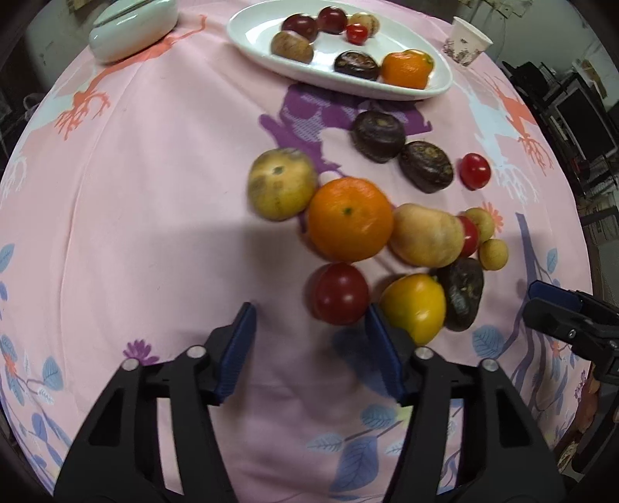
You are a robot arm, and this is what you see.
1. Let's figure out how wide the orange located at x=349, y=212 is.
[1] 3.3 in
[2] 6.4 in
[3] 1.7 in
[3]
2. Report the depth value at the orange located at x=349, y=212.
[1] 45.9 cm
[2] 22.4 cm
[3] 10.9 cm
[3]
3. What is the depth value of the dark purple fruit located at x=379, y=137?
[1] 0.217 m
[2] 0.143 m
[2]
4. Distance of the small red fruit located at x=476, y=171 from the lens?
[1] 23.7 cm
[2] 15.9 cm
[2]
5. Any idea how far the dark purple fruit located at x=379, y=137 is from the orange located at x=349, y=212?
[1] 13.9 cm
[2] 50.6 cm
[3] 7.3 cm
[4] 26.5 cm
[3]
